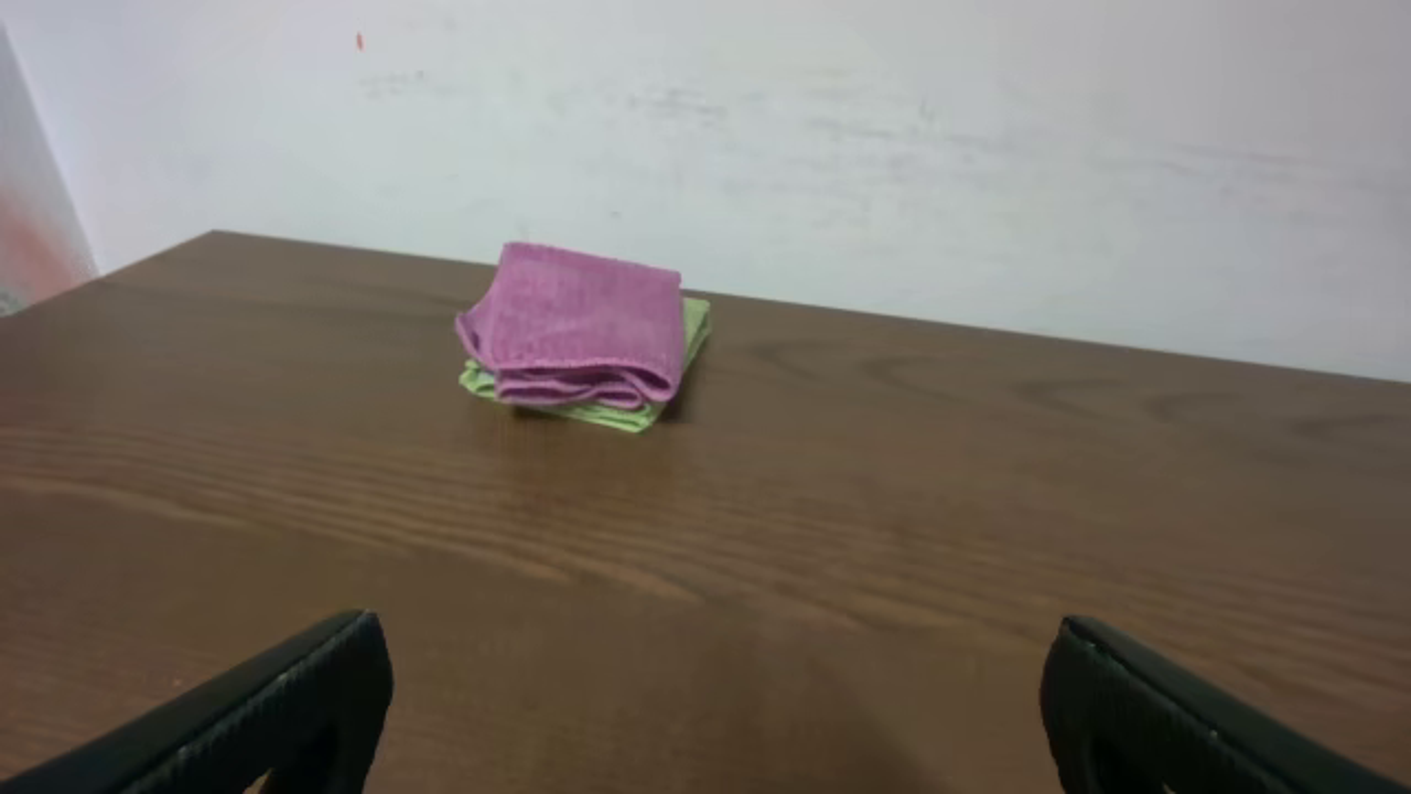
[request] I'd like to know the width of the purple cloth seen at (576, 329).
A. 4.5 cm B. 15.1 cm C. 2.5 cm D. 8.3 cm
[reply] B
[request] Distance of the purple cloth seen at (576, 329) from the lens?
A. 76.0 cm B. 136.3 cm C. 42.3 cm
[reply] C
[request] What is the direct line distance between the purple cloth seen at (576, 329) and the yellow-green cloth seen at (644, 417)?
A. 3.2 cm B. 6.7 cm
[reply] B
